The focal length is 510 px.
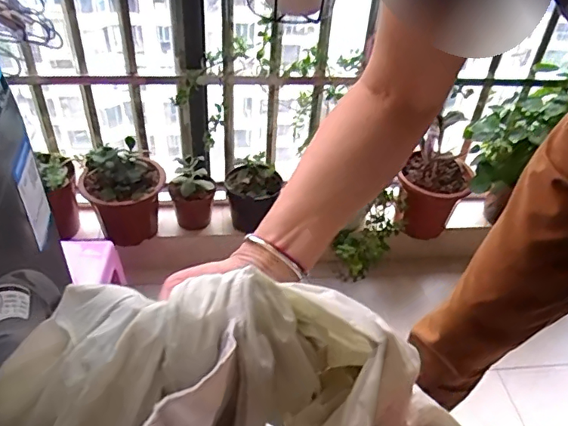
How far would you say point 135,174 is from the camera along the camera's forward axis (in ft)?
3.70

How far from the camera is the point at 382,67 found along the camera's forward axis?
41.1cm

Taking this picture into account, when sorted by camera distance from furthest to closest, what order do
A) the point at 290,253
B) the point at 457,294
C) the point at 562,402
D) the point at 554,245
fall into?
the point at 562,402 → the point at 457,294 → the point at 554,245 → the point at 290,253

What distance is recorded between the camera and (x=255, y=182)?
1243 millimetres

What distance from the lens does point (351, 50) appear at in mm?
1155

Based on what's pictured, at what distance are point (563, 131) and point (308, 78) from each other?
2.222 ft

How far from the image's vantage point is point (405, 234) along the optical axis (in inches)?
50.18

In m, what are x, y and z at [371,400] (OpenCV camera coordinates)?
(0.060, 0.128, 0.347)

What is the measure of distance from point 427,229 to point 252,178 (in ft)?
1.50

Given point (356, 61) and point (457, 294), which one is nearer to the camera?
point (457, 294)

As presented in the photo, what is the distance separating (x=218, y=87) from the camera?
3.719 feet

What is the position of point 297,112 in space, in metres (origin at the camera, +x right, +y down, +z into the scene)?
(0.033, -0.239, 1.213)

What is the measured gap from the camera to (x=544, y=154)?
581 millimetres

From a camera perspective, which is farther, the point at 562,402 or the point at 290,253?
the point at 562,402

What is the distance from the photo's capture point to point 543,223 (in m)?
0.56

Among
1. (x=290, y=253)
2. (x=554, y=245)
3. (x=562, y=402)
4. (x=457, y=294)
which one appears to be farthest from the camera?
(x=562, y=402)

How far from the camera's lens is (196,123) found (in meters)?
1.17

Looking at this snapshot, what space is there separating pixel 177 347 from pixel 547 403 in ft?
3.63

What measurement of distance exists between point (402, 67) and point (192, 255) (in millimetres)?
956

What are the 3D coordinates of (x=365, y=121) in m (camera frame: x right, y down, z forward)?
(0.070, -0.079, 0.439)

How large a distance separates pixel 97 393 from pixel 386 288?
123.6 centimetres

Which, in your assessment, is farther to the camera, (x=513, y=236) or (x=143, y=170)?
(x=143, y=170)

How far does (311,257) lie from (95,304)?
17.8 cm
